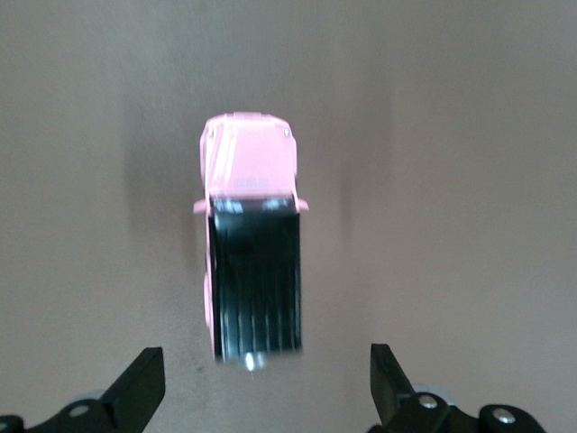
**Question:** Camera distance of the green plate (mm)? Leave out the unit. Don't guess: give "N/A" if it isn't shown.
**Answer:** N/A

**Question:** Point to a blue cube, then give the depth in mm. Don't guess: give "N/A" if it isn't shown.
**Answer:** N/A

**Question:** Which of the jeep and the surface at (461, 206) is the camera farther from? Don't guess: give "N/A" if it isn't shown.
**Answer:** surface at (461, 206)

